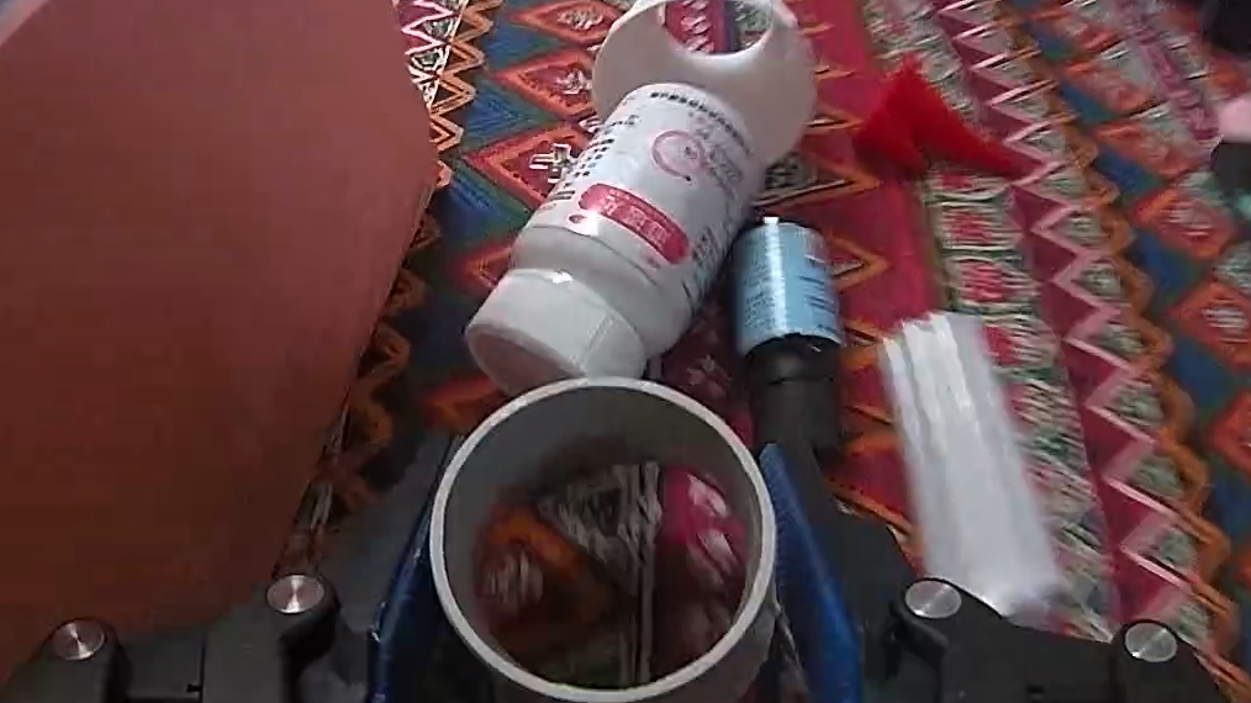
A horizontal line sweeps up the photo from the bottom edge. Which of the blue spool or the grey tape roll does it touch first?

the grey tape roll

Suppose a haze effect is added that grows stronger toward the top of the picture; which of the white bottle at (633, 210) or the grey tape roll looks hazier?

the white bottle

